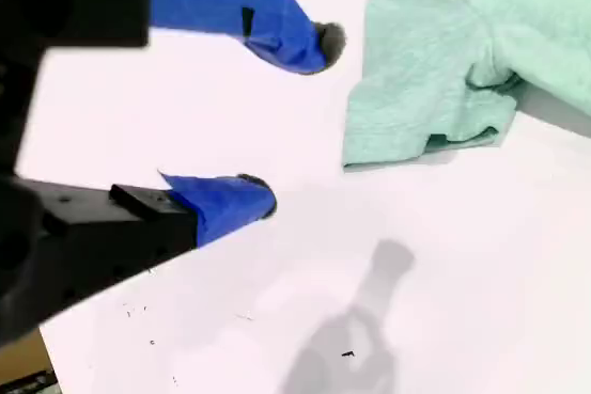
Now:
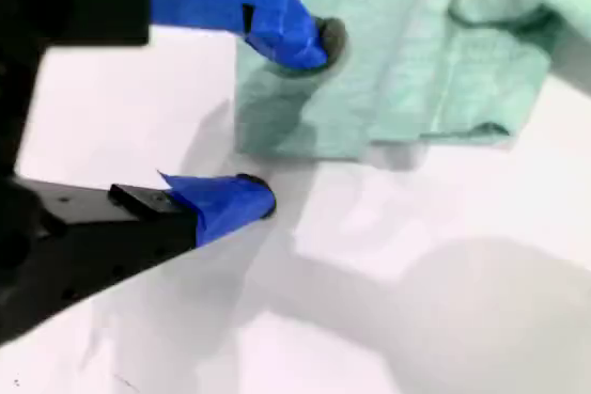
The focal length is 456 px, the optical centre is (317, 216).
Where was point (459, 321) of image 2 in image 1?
[464, 241]
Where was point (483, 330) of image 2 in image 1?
[478, 243]
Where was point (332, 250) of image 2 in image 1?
[388, 216]
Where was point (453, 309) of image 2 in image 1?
[461, 235]
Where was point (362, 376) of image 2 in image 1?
[405, 287]
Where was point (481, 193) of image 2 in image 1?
[477, 170]
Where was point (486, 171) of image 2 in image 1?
[479, 158]
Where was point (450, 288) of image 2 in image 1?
[459, 224]
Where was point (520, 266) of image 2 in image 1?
[498, 204]
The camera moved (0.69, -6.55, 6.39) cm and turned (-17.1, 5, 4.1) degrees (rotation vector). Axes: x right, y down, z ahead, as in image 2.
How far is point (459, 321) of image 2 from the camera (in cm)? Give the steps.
Same point in image 1: (464, 241)
Lens distortion: too large to triangulate
Estimated depth: about 9.6 cm
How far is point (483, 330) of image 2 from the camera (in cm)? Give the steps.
Same point in image 1: (478, 243)
Lens distortion: too large to triangulate
Estimated depth: about 9.3 cm
